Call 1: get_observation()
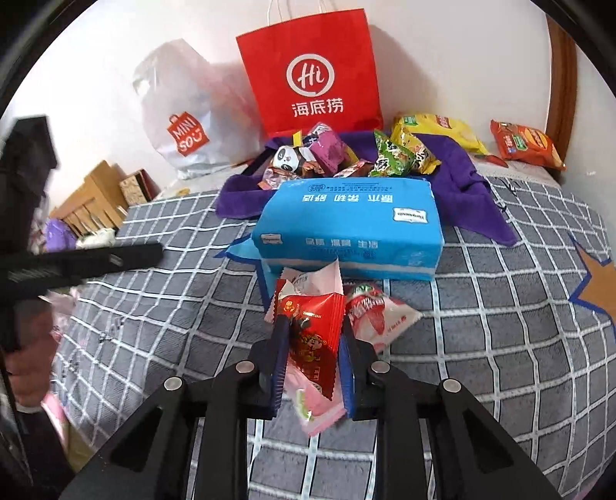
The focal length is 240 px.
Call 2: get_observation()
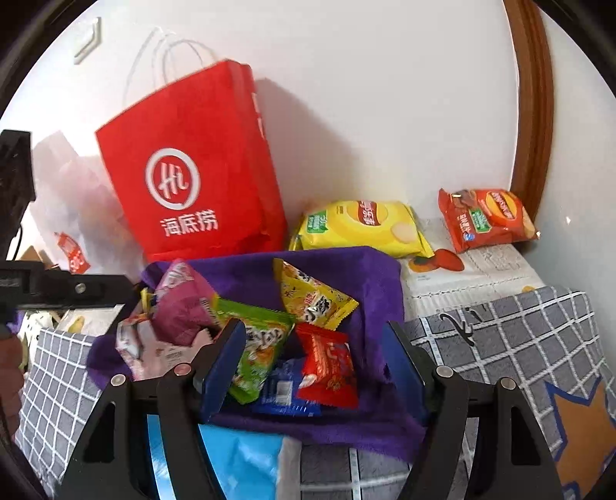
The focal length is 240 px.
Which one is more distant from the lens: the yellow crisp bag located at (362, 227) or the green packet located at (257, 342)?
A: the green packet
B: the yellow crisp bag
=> B
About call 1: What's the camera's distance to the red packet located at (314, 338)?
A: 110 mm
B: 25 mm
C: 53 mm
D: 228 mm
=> A
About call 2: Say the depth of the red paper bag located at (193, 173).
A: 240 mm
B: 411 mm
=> A
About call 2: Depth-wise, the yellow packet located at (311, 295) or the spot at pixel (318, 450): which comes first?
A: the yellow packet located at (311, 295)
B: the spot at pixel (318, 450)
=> B
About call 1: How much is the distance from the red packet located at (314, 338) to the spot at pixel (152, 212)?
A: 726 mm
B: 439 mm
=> B
